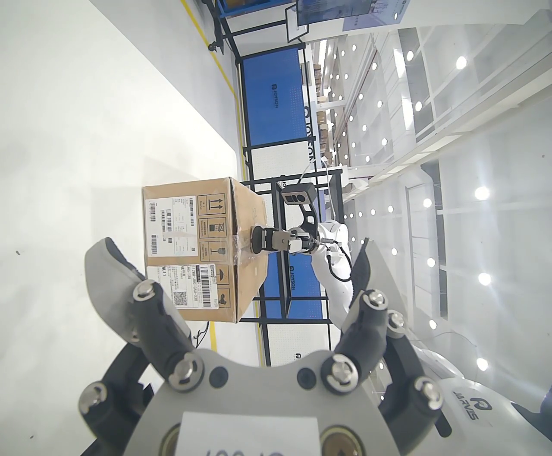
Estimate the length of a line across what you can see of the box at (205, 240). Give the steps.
Real size ≈ 23.0 cm
Opposite edges: (203, 180), (208, 320)
Apparent size = √((208 − 203)² + (320 − 180)²) = 140 px
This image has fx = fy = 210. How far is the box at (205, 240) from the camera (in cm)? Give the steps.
Distance from the camera = focal length × real size / apparent size = 210 × 23.0 / 140 = 34.5 cm
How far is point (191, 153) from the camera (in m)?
0.535
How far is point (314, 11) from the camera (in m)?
2.127
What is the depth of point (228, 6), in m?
2.448
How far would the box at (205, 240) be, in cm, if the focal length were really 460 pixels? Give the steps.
Distance from the camera = focal length × real size / apparent size = 460 × 23.0 / 140 = 75.6 cm
